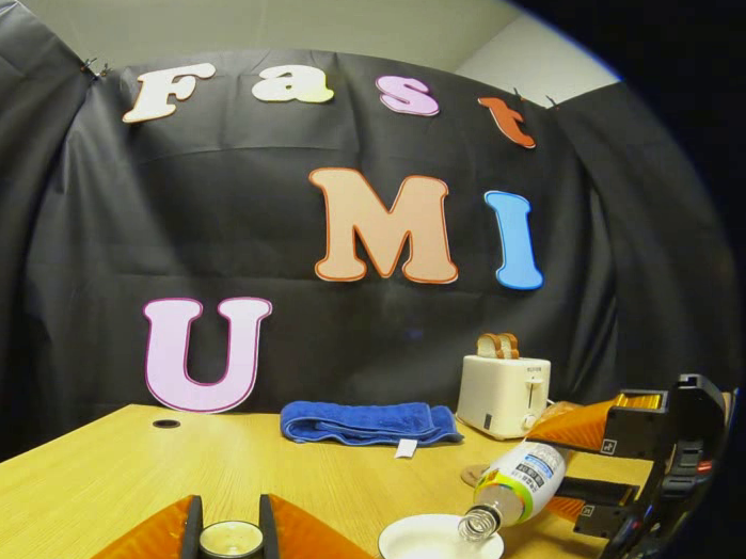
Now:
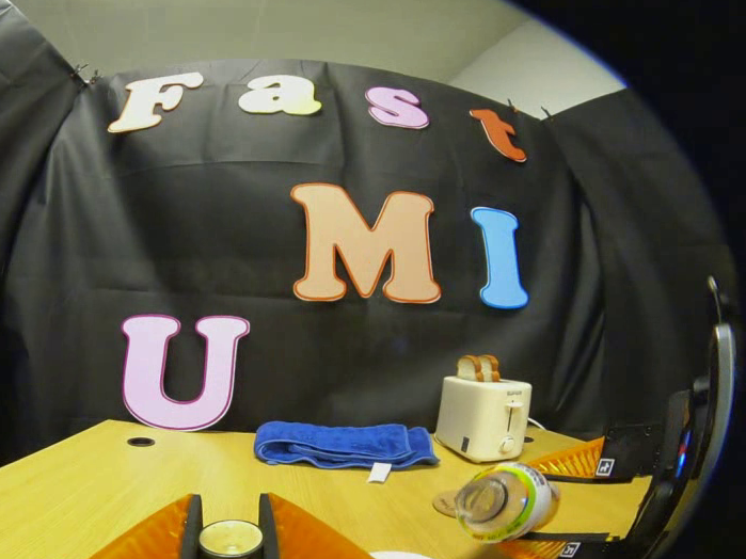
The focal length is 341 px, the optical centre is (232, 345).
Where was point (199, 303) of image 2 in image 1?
[220, 286]
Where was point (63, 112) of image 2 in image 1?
[76, 103]
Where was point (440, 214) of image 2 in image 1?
[454, 198]
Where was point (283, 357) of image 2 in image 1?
[306, 337]
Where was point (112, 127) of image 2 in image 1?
[127, 117]
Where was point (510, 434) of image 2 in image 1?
[531, 411]
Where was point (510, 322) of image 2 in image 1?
[527, 302]
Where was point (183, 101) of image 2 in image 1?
[196, 91]
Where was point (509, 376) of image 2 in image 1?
[528, 353]
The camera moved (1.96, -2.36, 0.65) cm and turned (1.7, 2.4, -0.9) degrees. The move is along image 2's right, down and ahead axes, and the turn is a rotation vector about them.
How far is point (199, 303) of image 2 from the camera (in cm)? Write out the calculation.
In image 1: (220, 286)
Lens distortion: too large to triangulate
Estimated depth ≈ 74.3 cm
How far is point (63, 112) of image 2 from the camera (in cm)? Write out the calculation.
In image 1: (76, 103)
Lens distortion: too large to triangulate
Estimated depth ≈ 72.9 cm
